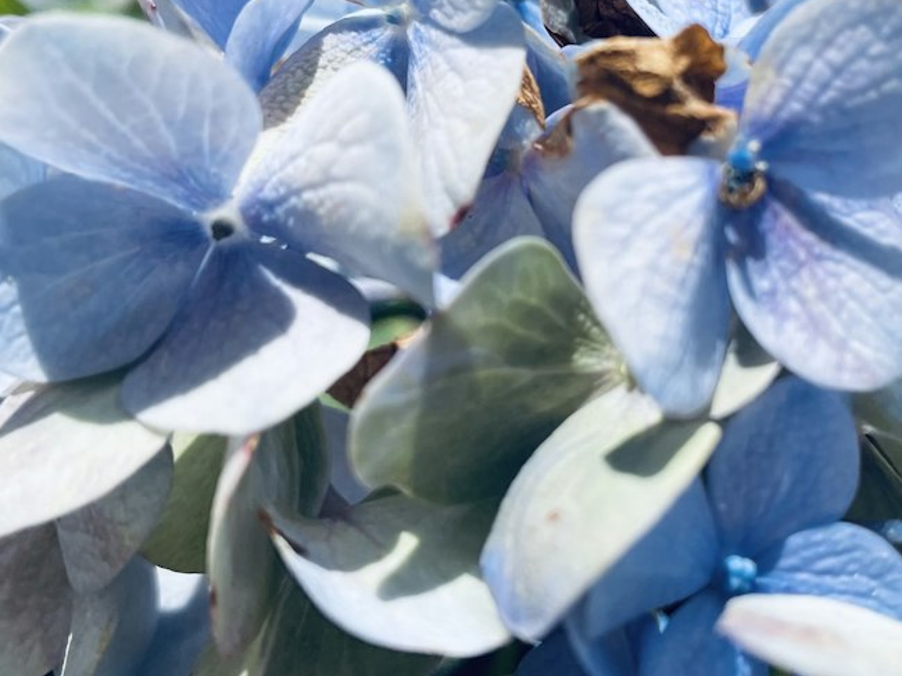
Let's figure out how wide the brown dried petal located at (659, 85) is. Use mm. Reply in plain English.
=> About 9 mm.
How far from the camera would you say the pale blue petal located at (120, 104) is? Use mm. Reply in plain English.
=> Somewhere near 168 mm.
